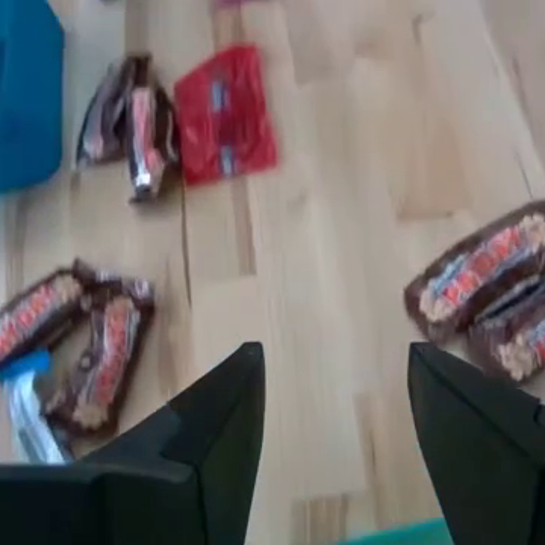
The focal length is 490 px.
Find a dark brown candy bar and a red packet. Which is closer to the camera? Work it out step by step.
Dark brown candy bar: at (520, 341), depth ≈ 23.1 cm
Red packet: at (220, 93), depth ≈ 34.2 cm
Compare the depths: 23.1 < 34.2
Answer: dark brown candy bar
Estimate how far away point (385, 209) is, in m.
0.296
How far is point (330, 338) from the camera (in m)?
0.276
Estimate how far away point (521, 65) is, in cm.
31.2
